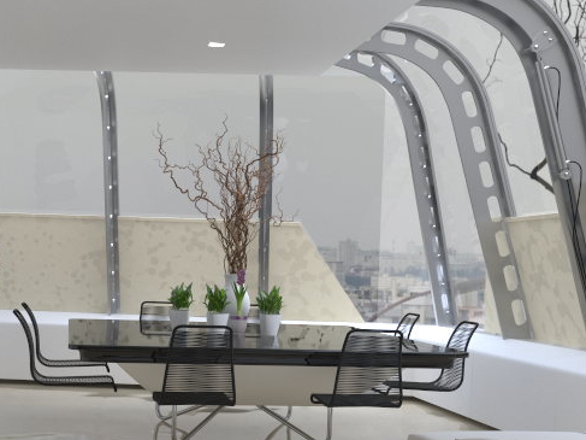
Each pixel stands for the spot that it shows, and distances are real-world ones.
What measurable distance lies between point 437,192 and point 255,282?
2.04m

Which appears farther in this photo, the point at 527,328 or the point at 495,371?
the point at 527,328

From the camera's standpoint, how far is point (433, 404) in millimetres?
10204

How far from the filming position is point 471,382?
8899 mm

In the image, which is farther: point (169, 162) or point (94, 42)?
point (169, 162)

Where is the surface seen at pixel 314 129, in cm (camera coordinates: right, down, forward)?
(21, -88, 1056)

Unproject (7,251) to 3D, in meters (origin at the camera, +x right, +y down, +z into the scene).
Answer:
(-2.93, 0.32, 10.91)

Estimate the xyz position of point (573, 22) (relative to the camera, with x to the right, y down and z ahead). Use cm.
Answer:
(184, -129, 717)

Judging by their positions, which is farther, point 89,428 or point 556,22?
point 89,428

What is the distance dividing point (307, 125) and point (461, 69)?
206cm

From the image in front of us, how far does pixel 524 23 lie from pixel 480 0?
1.11 ft

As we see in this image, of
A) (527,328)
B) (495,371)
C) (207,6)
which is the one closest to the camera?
(207,6)

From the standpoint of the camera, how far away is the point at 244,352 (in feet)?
20.9

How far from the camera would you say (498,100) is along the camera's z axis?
8701 mm

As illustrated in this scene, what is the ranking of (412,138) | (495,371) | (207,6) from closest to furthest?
(207,6), (495,371), (412,138)

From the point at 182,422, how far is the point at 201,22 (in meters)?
3.12

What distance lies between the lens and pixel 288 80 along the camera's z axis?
10313 mm

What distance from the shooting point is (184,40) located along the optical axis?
797 centimetres

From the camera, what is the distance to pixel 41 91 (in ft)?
34.6

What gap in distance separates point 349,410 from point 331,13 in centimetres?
393

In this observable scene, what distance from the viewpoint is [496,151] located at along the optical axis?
892 cm

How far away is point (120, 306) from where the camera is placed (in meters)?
11.0

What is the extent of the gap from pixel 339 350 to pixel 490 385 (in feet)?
7.98
